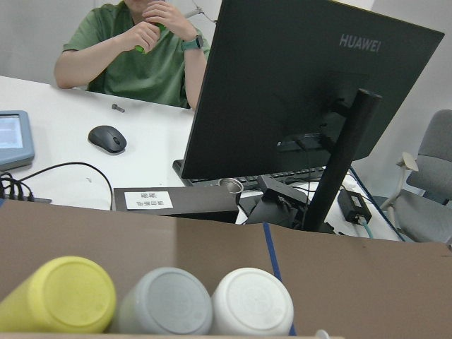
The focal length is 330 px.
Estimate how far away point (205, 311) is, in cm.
22.3
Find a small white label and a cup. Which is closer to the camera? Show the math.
Small white label: pixel (137, 200), depth: about 58.4 cm
Cup: pixel (251, 303), depth: about 22.9 cm
Compare the depths: 22.9 < 58.4
Closer: cup
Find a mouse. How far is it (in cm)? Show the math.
Location: (106, 137)
Edge pixels: (92, 129), (125, 147)
Apparent size = sqrt((125 - 92)^2 + (147 - 129)^2) = 38 px
True size: about 9.6 cm
Depth = focal length * true size / apparent size = 330 * 9.6 / 38 = 83.4 cm
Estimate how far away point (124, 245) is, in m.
0.450
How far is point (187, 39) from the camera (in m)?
0.996
